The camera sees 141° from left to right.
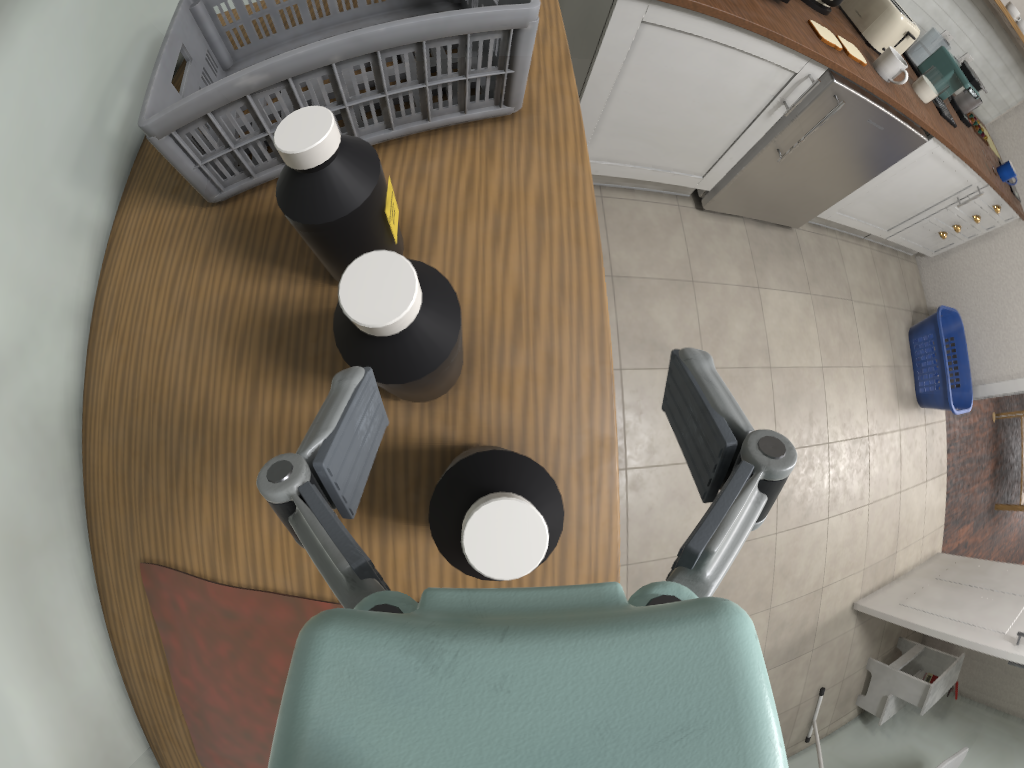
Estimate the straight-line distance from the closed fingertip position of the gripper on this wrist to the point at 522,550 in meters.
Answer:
0.09

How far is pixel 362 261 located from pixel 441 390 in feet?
0.55

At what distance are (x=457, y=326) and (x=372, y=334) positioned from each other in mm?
60

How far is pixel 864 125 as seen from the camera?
0.77 metres

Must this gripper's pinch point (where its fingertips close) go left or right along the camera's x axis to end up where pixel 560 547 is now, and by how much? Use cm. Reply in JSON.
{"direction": "right", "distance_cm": 4.4}

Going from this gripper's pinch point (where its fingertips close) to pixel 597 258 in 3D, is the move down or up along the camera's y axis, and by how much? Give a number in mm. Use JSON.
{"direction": "up", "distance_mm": 135}

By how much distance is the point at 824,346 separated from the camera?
1476 mm

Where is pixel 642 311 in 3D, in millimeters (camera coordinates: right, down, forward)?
(454, -252, 1390)

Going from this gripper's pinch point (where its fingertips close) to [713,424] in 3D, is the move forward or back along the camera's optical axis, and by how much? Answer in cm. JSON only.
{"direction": "back", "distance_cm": 3.8}

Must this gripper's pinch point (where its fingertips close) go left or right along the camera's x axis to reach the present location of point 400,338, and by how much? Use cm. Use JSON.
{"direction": "left", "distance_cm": 6.6}

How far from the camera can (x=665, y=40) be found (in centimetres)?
68.8

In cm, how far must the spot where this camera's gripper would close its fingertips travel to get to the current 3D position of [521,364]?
26.7

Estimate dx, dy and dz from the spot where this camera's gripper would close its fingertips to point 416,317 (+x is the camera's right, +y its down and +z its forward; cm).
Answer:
(-5.7, -3.8, 9.0)

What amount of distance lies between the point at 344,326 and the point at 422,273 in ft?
0.19

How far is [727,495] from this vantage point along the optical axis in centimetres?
7.9

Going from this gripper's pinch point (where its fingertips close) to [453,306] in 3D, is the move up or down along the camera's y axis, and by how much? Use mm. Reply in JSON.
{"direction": "up", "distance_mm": 49}

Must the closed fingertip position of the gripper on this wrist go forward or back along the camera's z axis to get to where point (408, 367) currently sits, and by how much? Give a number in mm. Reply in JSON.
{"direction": "forward", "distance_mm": 106}

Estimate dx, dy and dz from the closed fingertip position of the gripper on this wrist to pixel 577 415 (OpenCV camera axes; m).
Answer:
(0.060, 0.030, 0.265)

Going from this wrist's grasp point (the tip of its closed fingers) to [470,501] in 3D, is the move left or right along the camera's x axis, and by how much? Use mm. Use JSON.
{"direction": "left", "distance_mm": 26}

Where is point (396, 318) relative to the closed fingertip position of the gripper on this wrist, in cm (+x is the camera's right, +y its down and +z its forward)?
(-6.0, -3.3, 6.0)
